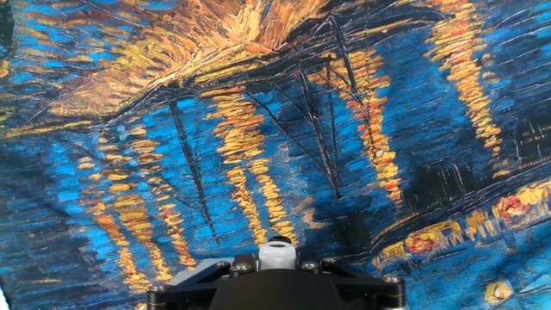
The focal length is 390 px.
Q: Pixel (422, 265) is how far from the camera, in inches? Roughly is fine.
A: Its depth is about 20 inches.
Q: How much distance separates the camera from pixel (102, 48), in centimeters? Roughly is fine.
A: 50 centimeters, roughly.
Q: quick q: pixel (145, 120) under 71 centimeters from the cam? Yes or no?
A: Yes
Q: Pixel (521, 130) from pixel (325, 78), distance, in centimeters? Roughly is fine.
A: Estimated: 24 centimeters.
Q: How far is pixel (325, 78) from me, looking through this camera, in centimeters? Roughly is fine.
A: That's 48 centimeters.
